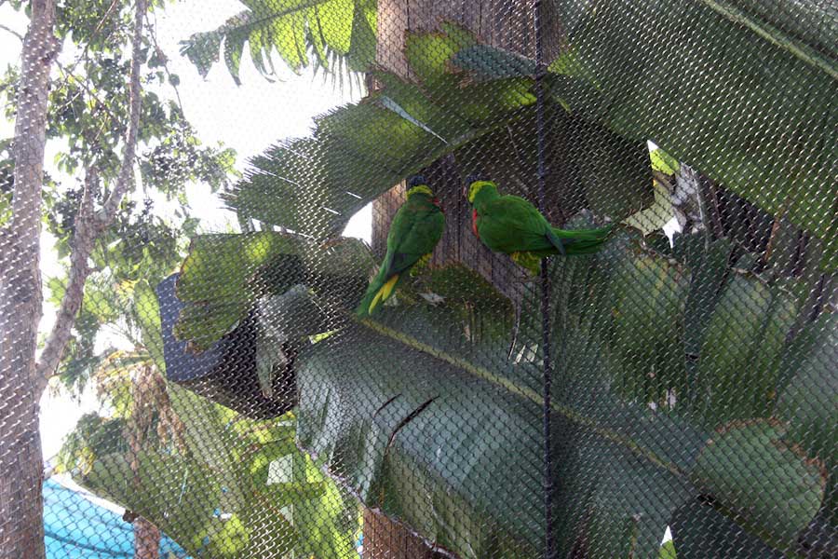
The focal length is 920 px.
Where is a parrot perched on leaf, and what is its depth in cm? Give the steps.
Position in the image: (523, 227)
Edge pixels: (466, 194), (594, 252)
Size in the image = √((594 - 466)² + (252 - 194)²) = 141 px
True size ≈ 24.0 cm
Distance from the camera = focal length · true size / size in the image = 920 · 24.0 / 141 = 156.6 cm
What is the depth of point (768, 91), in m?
1.69
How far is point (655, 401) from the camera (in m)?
1.65
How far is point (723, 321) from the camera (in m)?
1.63
